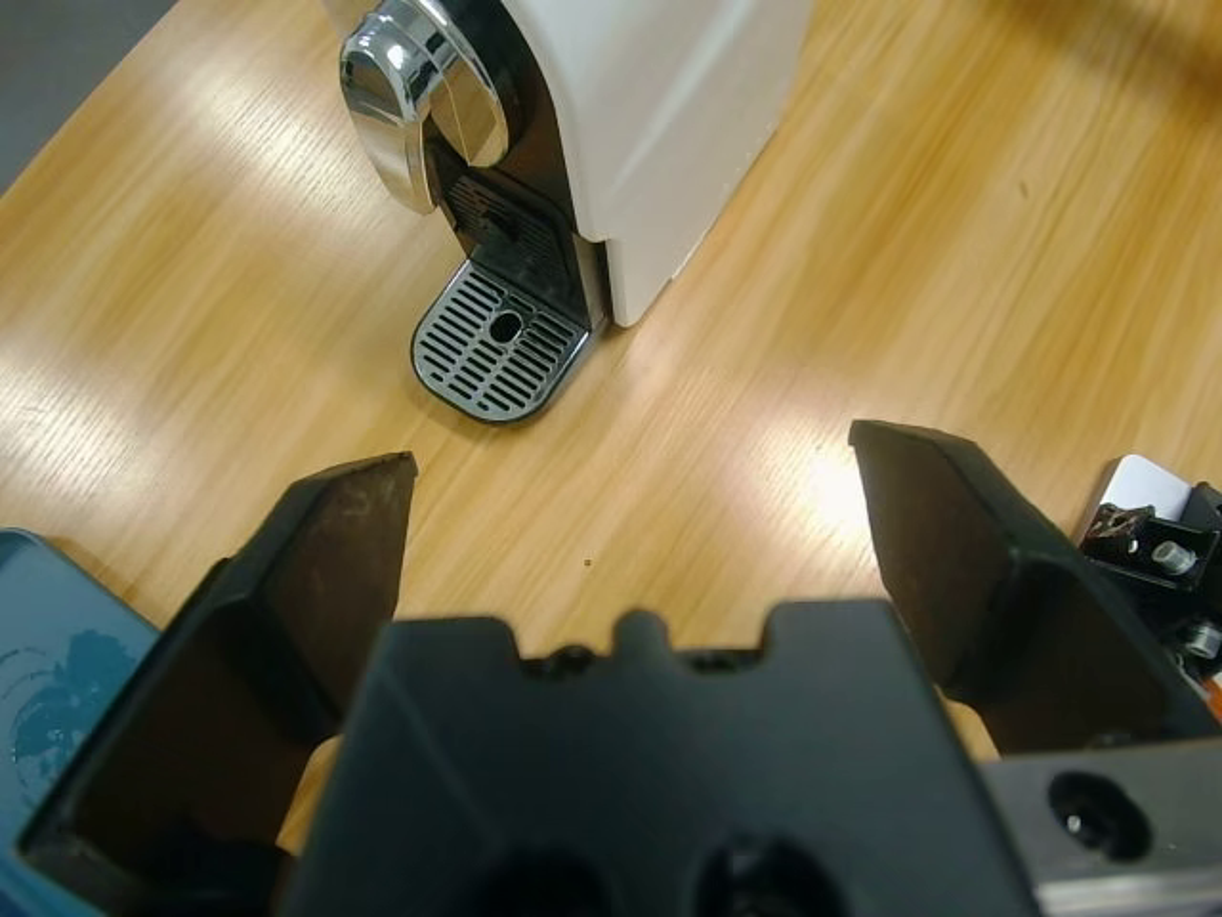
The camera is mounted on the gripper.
Prompt: To be at the drip tray located at <493, 352>, must the white coffee machine located at <579, 134> go farther from the camera or closer to it?
Response: farther

Prompt: Given a 3.7 centimeters finger opening, is the drip tray located at <493, 352> narrow enough?
Response: no

Prompt: To place the drip tray located at <493, 352> at the white coffee machine located at <579, 134>, would a person move it down or up in the picture?
Response: up

